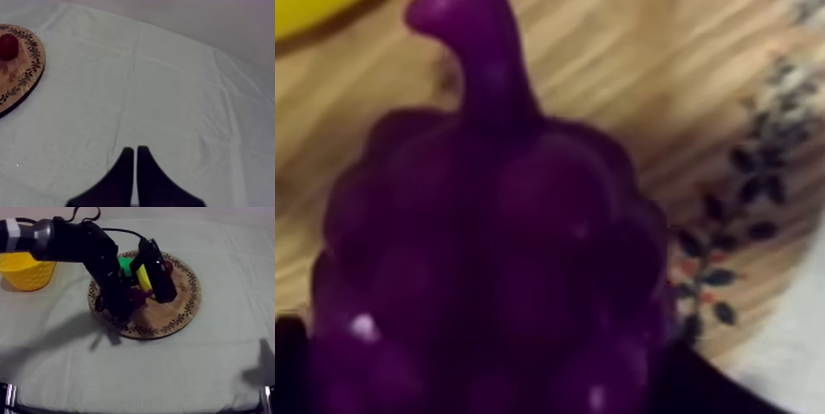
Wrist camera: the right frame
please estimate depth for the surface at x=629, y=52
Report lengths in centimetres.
17.4 centimetres.

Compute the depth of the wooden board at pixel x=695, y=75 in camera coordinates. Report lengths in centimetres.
17.2 centimetres.

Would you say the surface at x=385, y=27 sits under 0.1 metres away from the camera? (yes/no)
No.

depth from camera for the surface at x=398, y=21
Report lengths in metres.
0.176 metres.

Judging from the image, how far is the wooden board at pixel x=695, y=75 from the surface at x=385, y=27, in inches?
3.3 inches.

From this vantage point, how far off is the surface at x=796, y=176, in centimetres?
17.3 centimetres.

